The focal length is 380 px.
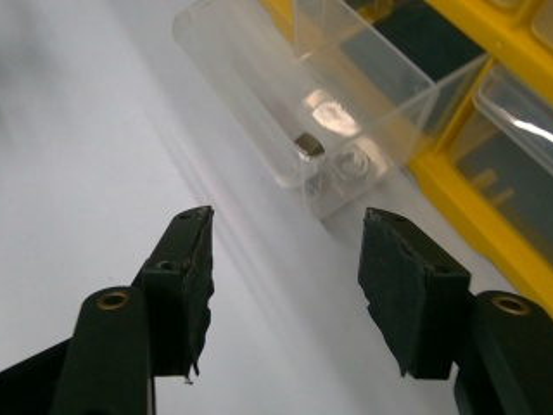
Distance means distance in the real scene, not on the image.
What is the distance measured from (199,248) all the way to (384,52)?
158mm

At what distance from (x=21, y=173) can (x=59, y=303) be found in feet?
0.393

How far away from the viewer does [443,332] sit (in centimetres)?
7.5

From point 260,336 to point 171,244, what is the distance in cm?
16.8

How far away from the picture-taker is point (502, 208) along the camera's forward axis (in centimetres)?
23.1

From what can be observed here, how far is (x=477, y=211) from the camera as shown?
0.235 metres

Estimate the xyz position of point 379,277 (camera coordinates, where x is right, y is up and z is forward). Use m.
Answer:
(0.025, -0.017, 0.093)

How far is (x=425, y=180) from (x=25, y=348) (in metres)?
0.290

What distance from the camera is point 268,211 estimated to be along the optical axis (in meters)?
0.262

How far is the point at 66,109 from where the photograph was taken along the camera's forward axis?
1.031 ft

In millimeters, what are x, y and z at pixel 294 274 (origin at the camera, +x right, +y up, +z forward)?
(11, -43, 245)

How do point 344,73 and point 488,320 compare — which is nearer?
point 488,320

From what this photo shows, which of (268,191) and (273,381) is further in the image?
(268,191)

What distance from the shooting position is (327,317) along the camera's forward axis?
234mm

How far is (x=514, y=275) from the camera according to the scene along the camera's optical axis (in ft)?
0.742

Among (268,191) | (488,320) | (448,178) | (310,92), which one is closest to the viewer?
(488,320)

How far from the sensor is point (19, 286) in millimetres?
258

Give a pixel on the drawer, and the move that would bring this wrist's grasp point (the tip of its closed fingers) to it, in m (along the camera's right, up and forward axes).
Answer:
(291, 104), offset (0.010, 0.086, 0.181)
